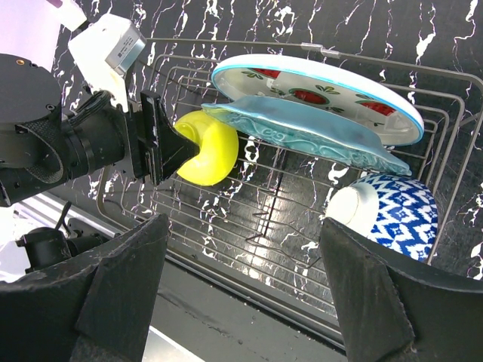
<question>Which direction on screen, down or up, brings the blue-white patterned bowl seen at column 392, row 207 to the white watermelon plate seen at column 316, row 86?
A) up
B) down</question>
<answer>A)</answer>
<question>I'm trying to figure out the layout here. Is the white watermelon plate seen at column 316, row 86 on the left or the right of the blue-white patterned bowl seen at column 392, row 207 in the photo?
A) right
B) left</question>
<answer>B)</answer>
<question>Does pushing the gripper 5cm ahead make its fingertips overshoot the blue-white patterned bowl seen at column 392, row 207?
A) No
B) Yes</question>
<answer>A)</answer>
